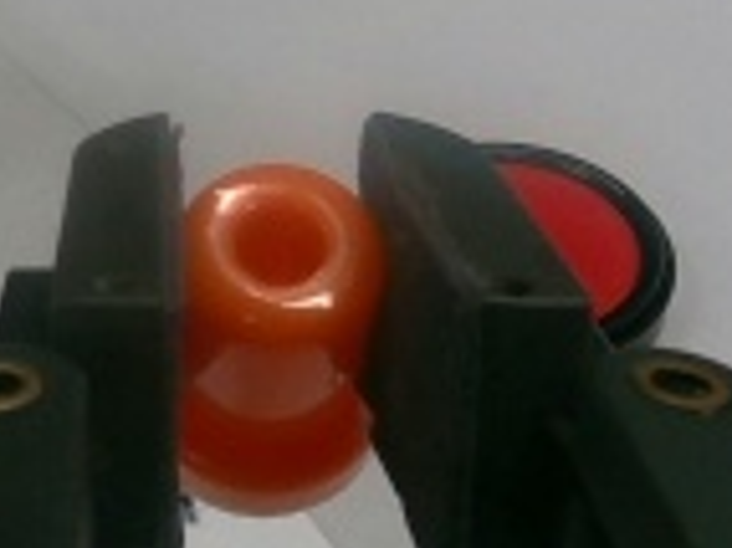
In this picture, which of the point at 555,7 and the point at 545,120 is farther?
the point at 555,7

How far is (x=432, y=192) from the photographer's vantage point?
8.4 centimetres

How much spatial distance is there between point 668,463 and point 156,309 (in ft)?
0.097

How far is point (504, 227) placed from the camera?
8.2 centimetres

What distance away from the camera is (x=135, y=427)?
0.226 feet

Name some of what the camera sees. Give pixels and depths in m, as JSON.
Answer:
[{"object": "orange stamp", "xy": [278, 330], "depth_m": 0.084}]

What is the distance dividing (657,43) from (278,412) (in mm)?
264

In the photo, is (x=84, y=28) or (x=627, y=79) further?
(x=84, y=28)

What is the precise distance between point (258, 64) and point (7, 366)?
269 millimetres

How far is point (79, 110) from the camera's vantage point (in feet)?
1.010

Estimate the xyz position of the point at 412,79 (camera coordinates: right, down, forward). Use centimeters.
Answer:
(1.2, -5.5, 31.6)

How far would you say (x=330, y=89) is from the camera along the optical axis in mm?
313

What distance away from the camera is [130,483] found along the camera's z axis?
7.0 centimetres

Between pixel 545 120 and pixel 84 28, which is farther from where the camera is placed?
pixel 84 28

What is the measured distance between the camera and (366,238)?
8.7 cm

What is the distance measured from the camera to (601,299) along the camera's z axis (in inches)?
9.36

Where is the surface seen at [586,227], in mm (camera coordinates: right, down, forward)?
(46, -11, 253)

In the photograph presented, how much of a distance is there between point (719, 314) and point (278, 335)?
185 mm
